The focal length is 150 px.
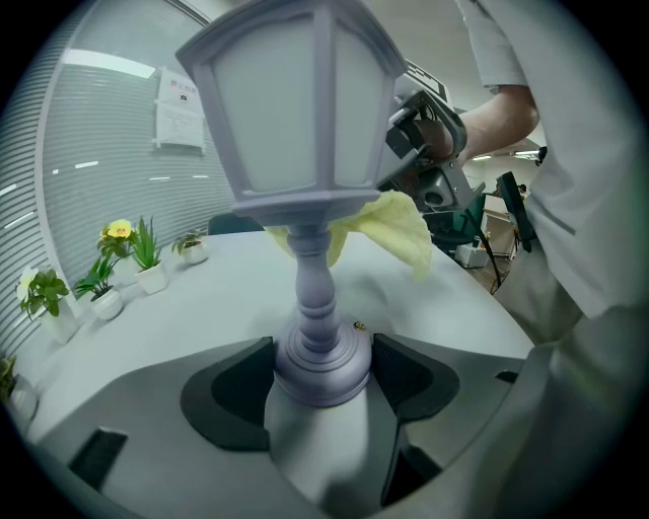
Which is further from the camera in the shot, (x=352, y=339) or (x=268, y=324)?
(x=268, y=324)

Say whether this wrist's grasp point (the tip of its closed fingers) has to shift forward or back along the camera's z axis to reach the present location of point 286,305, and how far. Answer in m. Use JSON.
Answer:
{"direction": "forward", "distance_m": 0.056}

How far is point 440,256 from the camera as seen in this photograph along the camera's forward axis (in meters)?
0.26

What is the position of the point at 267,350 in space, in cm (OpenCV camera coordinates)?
(-3.3, 5.3, 7.9)

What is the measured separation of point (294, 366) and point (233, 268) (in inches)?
9.70

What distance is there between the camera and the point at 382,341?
0.250ft

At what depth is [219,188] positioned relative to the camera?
871mm

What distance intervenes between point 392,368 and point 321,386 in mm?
39

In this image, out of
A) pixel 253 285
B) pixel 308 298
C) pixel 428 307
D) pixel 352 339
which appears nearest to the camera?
pixel 308 298

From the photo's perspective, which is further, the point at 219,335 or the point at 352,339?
the point at 219,335

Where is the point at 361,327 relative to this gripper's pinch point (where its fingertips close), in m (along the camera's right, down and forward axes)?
(0.021, -0.001, 0.002)

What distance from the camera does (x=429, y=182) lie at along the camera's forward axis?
110 millimetres

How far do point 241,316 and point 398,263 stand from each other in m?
0.24

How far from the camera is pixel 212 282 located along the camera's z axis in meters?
0.22

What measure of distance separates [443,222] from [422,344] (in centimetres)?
195.2

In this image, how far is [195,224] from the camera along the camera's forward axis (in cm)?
71.3

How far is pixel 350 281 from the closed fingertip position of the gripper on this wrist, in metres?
0.10

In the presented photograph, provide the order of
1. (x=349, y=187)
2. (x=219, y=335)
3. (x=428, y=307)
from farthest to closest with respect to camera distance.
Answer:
(x=428, y=307) → (x=219, y=335) → (x=349, y=187)

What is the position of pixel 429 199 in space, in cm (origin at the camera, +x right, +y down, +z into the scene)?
(10.2, -5.9, 12.4)

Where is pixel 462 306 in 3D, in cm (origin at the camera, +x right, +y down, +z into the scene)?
(16.2, 5.4, 13.8)

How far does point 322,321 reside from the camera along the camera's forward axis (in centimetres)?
7.1

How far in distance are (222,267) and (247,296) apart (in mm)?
139

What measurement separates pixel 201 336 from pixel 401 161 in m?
0.23

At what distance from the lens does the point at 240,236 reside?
1.605 ft

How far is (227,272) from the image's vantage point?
251mm

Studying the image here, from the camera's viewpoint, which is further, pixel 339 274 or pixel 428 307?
pixel 339 274

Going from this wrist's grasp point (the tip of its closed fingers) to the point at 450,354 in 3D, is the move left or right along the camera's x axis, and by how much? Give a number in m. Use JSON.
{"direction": "right", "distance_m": 0.045}
